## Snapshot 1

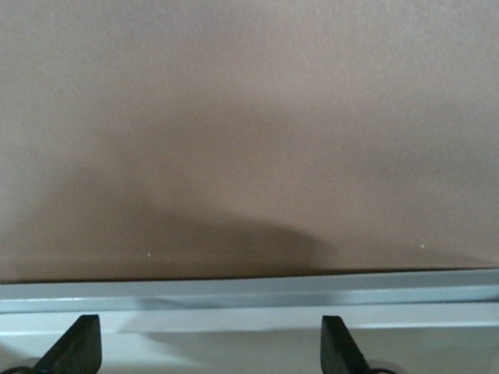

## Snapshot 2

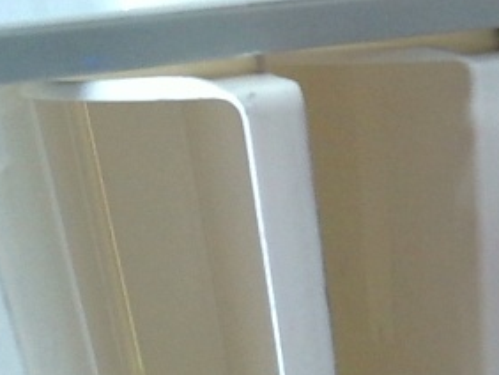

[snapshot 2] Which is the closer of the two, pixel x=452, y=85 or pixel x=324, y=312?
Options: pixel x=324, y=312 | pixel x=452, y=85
pixel x=324, y=312
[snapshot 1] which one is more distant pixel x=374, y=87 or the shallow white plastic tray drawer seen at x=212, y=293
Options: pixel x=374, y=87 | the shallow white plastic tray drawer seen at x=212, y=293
the shallow white plastic tray drawer seen at x=212, y=293
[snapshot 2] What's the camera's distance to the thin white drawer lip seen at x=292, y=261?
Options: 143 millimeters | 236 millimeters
143 millimeters
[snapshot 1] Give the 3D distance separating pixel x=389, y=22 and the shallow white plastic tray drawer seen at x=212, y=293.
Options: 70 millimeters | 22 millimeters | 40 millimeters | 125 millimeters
125 millimeters
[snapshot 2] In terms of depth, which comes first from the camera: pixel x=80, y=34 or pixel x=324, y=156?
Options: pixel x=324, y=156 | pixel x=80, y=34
pixel x=80, y=34
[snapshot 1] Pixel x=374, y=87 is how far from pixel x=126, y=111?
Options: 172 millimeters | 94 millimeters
94 millimeters
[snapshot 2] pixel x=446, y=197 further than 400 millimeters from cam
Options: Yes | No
No
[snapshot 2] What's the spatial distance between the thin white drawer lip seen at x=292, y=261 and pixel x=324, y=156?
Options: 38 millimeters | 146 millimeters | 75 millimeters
146 millimeters
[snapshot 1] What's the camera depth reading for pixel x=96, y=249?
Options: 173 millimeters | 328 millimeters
173 millimeters
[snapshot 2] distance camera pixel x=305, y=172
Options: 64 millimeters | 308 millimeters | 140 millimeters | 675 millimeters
140 millimeters
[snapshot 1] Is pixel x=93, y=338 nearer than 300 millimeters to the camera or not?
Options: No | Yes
Yes
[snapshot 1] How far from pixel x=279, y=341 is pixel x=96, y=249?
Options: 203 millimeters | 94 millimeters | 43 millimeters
94 millimeters
